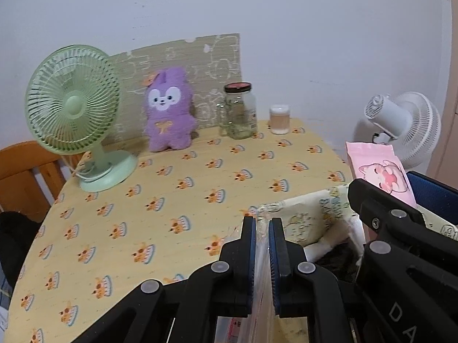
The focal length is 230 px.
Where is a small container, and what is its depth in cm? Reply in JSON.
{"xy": [279, 118], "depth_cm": 58.5}
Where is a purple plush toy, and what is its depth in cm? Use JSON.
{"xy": [169, 113], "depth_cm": 52.0}
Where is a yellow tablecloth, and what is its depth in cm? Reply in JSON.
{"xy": [154, 202], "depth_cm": 38.6}
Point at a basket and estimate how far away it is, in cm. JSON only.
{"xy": [304, 213], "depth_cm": 23.6}
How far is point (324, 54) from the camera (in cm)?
64.5
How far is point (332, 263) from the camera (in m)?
0.23
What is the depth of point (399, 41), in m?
0.67
